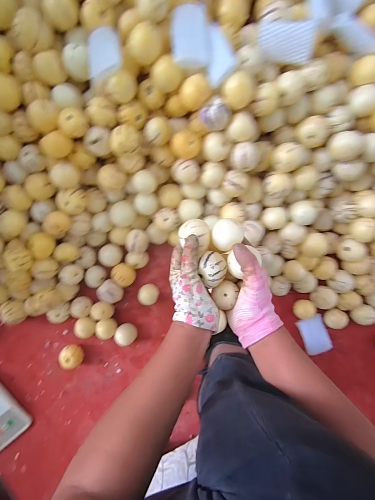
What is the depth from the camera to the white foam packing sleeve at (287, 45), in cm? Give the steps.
Edges: (257, 41), (316, 41)
Real span across the line of sight ≈ 9.4 cm
Apparent span = 316 − 257 = 59 px
Focal length ≈ 250 px
Distance = focal length × real span ÷ apparent span = 250 × 9.4 ÷ 59 = 39.8 cm
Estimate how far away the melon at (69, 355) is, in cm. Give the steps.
Edges: (58, 357), (84, 357)
Real span across the line of sight ≈ 6.1 cm
Apparent span = 84 − 58 = 26 px
Distance = focal length × real span ÷ apparent span = 250 × 6.1 ÷ 26 = 58.7 cm
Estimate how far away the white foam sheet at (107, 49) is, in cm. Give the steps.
Edges: (102, 26), (106, 76)
Real span across the line of sight ≈ 7.9 cm
Apparent span = √((106 − 102)² + (76 − 26)²) = 50 px
Distance = focal length × real span ÷ apparent span = 250 × 7.9 ÷ 50 = 39.5 cm
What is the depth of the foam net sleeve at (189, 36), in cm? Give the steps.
Edges: (189, 2), (192, 69)
Real span across the line of sight ≈ 10.6 cm
Apparent span = √((192 − 189)² + (69 − 2)²) = 67 px
Distance = focal length × real span ÷ apparent span = 250 × 10.6 ÷ 67 = 39.6 cm
